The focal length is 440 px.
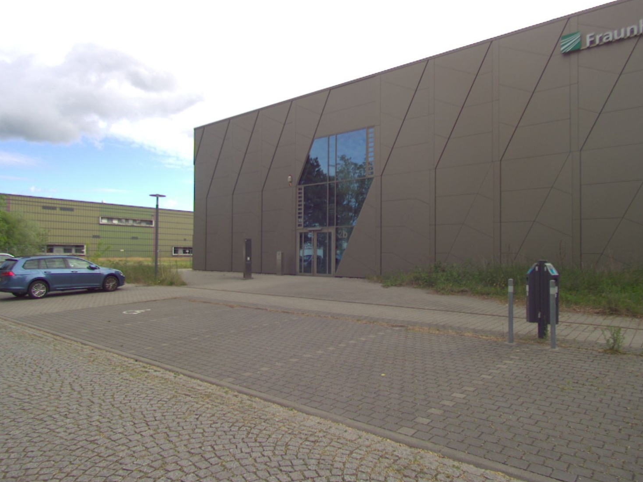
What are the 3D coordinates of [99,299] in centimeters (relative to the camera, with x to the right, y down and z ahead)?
(-768, 198, 1486)

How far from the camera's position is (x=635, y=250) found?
15.2 meters

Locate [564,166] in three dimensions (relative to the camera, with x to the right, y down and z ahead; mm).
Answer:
(8917, -2657, 16580)

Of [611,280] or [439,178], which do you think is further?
[439,178]

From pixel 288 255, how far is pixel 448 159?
10190mm

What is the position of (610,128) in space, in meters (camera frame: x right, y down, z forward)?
(10.08, -3.81, 15.83)

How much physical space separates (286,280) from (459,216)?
907 cm

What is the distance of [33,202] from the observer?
69470mm

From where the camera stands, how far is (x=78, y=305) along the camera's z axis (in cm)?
1350

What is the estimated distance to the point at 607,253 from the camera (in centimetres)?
1568

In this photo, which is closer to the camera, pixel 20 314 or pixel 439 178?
pixel 20 314

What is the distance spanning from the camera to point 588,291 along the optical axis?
1173cm

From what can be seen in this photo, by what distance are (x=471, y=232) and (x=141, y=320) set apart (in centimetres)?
1350

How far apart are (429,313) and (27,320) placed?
33.0 feet

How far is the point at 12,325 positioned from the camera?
10208 millimetres

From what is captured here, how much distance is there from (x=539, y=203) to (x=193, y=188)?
2207 centimetres

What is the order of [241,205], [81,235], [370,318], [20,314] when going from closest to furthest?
[370,318]
[20,314]
[241,205]
[81,235]

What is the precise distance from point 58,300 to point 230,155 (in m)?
15.7

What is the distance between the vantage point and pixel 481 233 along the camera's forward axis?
60.3 ft

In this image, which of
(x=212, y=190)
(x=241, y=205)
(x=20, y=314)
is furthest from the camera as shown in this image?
(x=212, y=190)

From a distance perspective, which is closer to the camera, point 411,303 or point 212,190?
point 411,303

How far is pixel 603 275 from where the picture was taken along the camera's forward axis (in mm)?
12884

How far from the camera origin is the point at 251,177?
2700 centimetres
